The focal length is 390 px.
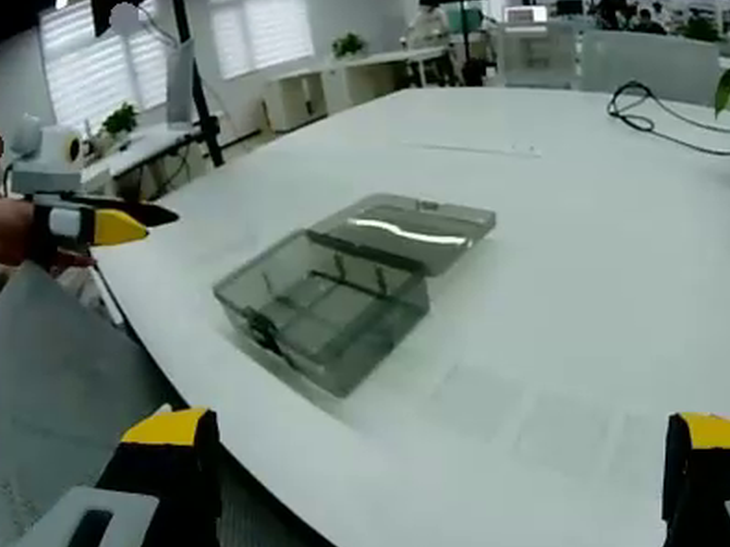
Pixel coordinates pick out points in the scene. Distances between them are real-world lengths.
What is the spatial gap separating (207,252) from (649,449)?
55.0cm

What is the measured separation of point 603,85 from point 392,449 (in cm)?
121.7

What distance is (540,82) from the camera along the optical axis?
1862 mm

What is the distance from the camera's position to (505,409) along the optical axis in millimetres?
229

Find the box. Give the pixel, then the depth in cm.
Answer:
(315,311), 36.4 cm

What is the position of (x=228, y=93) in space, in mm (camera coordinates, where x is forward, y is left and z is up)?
(4591, 1917, 2304)

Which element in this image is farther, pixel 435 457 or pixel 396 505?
pixel 435 457

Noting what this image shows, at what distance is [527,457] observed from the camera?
0.644ft

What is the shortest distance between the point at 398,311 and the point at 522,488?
0.503 feet

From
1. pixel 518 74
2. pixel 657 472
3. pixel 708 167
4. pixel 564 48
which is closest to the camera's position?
pixel 657 472

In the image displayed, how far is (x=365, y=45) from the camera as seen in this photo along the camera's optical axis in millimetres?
4164

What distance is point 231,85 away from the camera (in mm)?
4590

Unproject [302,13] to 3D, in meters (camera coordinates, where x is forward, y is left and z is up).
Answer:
(4.802, 1.112, 3.740)

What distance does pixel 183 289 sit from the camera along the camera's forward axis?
0.460 metres

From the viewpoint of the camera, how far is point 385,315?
27.7cm

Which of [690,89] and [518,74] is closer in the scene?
[690,89]

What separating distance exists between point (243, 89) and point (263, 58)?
0.537 meters

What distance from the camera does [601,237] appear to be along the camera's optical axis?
34.8 cm
